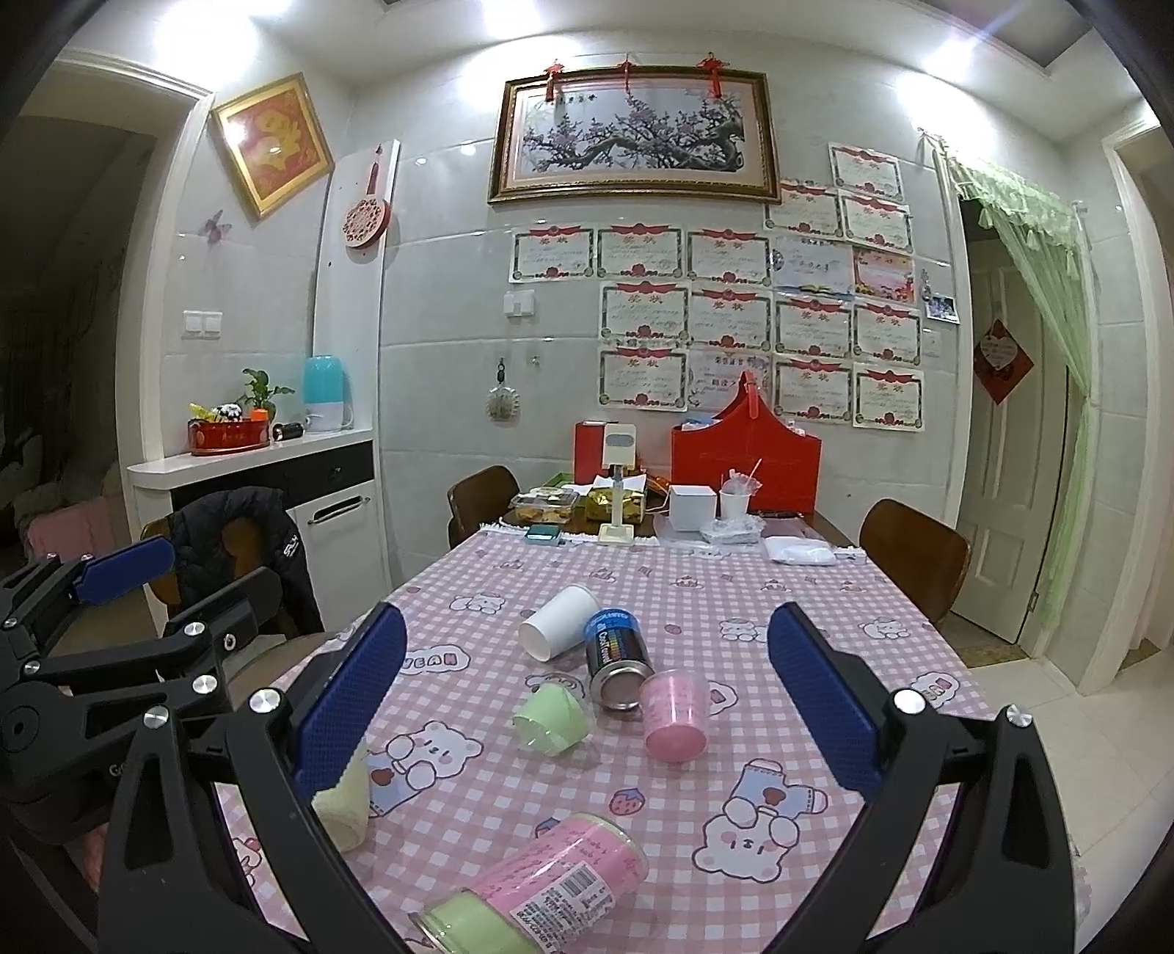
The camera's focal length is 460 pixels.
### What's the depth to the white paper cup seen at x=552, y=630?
about 494 millimetres

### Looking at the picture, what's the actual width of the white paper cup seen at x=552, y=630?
about 59 millimetres

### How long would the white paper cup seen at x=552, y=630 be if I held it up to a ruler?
about 105 millimetres

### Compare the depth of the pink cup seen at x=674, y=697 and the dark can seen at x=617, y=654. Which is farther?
the dark can

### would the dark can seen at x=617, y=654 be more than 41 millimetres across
yes

